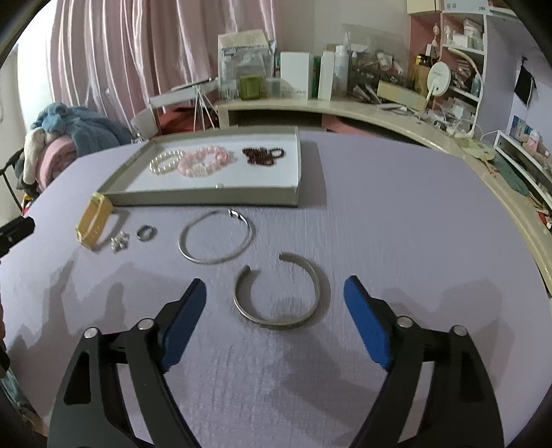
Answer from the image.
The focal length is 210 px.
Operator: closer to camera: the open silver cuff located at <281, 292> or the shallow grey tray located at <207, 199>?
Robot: The open silver cuff
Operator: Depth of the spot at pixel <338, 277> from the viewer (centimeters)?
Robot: Approx. 16.9 cm
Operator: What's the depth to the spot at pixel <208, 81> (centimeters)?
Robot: Approx. 60.1 cm
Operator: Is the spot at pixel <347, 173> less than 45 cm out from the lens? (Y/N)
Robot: Y
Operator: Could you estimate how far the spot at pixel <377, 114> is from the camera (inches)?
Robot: Approx. 23.3 in
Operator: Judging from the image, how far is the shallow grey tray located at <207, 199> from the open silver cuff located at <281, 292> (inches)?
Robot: Approx. 5.2 in
